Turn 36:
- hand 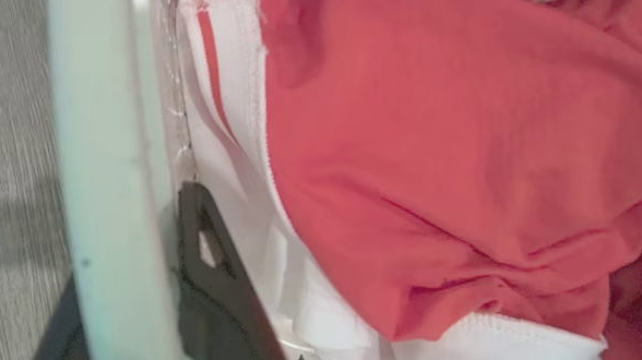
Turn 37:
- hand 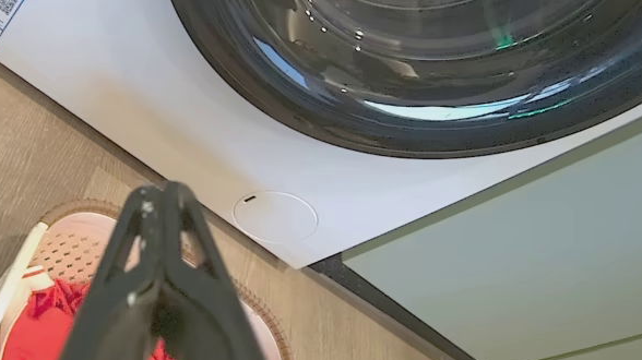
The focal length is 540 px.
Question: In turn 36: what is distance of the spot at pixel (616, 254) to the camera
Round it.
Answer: Roughly 20 centimeters.

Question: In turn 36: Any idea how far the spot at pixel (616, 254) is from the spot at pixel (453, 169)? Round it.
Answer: I get 7 centimeters.

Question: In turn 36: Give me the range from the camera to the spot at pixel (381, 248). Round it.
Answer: Approximately 17 centimeters.

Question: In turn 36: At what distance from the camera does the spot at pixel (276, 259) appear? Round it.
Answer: I'd estimate 17 centimeters.

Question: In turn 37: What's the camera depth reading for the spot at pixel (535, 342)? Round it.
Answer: 99 centimeters.

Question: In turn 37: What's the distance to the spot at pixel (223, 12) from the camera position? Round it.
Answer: It's about 47 centimeters away.

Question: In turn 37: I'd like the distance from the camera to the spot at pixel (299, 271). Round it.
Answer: Roughly 88 centimeters from the viewpoint.

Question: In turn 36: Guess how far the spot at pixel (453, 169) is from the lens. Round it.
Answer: I'd estimate 17 centimeters.

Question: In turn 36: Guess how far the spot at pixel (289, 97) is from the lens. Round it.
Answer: Approximately 15 centimeters.

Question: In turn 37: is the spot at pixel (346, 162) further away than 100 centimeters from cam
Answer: Nope.

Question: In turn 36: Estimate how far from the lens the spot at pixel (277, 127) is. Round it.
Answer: About 15 centimeters from the camera.

